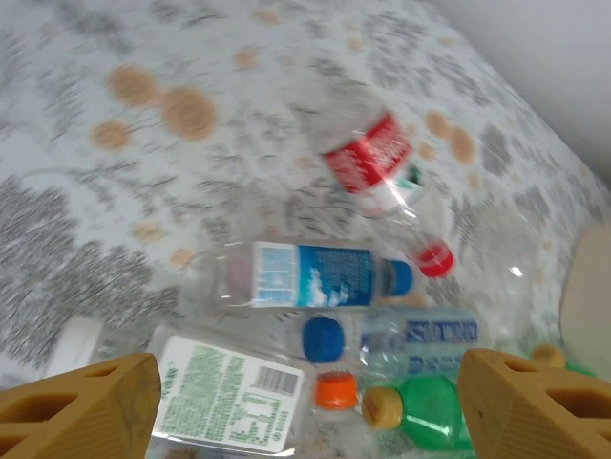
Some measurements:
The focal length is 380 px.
Q1. If the wrist camera were aimed at the white cap at <81, 332>, which way should it pan to aim at the green bottle at <421, 406>, left or right?
A1. Right.

Q2. With the camera turned upside down around its lens axis, which side of the green bottle at <421, 406> would the white cap at <81, 332> be on, left or right?
A2. Right.

